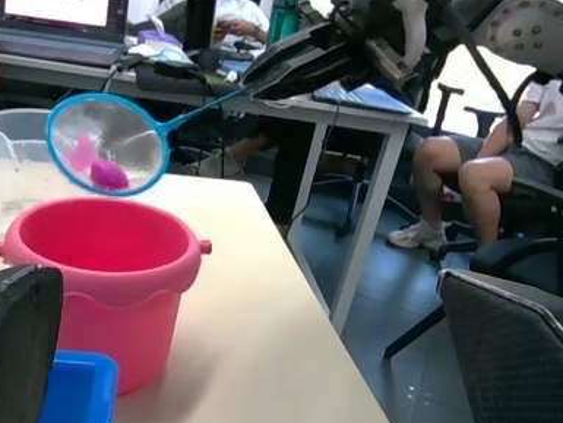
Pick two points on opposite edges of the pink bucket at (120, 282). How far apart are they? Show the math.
Actual size ≈ 11.8 cm
Edge pixels: (29, 209), (174, 326)
Apparent size = √((174 - 29)² + (326 - 209)²) = 186 px
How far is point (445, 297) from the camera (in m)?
0.103
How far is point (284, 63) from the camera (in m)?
0.416
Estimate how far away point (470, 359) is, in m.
0.093
